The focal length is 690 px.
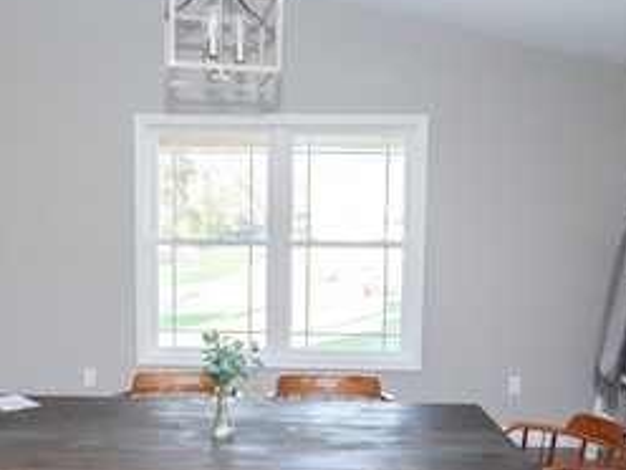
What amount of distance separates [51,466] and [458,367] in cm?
296

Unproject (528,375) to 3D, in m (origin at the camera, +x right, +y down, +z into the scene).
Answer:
(1.37, 0.91, 4.40)

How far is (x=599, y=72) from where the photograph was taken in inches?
173

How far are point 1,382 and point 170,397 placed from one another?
7.06ft

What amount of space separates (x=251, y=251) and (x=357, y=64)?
1334mm

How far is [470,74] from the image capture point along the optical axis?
14.4ft

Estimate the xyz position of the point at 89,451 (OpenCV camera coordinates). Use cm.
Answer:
(-72, 70, 213)

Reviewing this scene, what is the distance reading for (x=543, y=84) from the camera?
4.38 metres

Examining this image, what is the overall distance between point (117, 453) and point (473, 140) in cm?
305

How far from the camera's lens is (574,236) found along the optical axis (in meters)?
4.40

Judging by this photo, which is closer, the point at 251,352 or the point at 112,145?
the point at 251,352

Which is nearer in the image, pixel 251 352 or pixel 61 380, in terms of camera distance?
pixel 251 352

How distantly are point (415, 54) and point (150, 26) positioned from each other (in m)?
1.64

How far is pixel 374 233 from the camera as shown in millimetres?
4478

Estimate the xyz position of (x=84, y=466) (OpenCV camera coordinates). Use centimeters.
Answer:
(-69, 70, 199)

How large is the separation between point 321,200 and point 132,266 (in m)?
1.29

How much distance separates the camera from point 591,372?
439 centimetres

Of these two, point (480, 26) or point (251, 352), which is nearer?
point (251, 352)

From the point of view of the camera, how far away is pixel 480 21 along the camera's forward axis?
4126mm

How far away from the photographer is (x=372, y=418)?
2.59 m

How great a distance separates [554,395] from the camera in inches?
173
